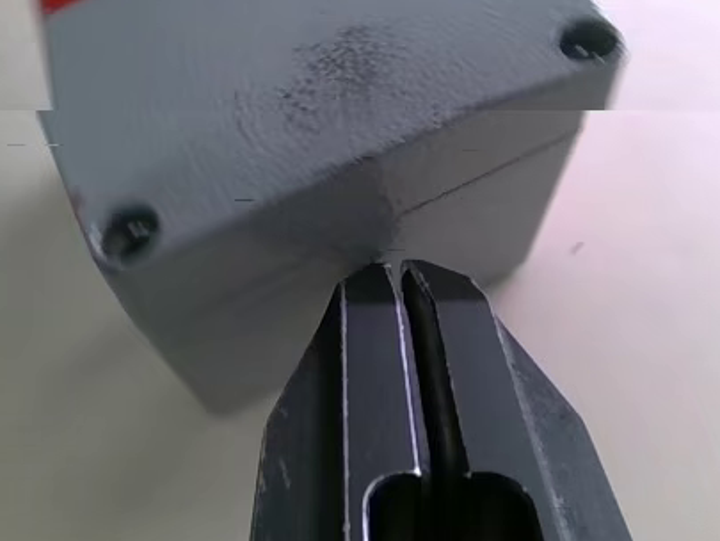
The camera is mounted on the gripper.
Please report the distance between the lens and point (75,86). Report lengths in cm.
About 9.2 cm
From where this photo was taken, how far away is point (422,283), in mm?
About 90 mm
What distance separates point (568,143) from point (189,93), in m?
About 0.055 m
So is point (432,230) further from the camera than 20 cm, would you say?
No
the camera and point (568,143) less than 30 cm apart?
Yes
